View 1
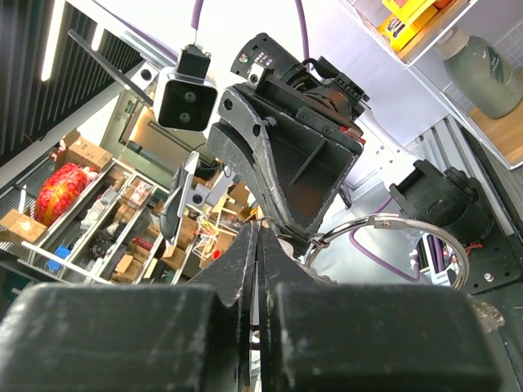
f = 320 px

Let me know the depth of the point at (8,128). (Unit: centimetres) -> 320
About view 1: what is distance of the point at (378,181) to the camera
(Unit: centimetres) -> 76
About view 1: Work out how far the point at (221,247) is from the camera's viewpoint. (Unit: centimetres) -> 341
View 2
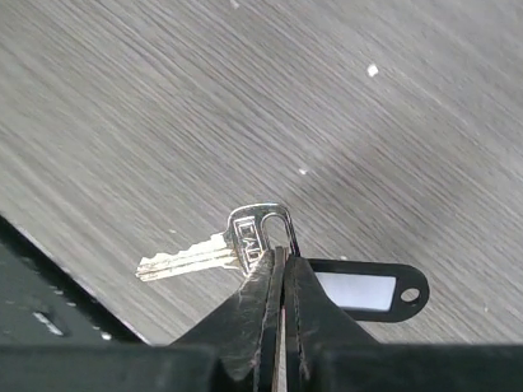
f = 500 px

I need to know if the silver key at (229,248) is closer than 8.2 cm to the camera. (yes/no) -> No
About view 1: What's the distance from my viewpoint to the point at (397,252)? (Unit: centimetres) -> 58
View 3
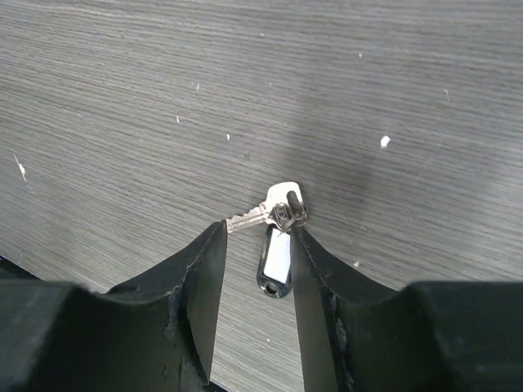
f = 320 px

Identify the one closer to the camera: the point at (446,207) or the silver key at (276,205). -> point at (446,207)
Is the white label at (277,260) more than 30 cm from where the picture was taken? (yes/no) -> No
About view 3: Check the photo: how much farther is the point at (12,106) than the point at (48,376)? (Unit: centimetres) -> 21
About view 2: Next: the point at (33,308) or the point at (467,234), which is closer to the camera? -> point at (467,234)
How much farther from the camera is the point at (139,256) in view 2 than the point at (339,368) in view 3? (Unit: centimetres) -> 21
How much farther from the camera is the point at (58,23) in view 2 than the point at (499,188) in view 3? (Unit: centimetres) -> 15
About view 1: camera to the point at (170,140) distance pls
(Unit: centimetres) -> 493
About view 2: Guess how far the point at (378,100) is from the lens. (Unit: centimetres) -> 25
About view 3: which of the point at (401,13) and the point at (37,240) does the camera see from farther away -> point at (37,240)
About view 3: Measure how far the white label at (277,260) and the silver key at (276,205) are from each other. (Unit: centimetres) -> 3
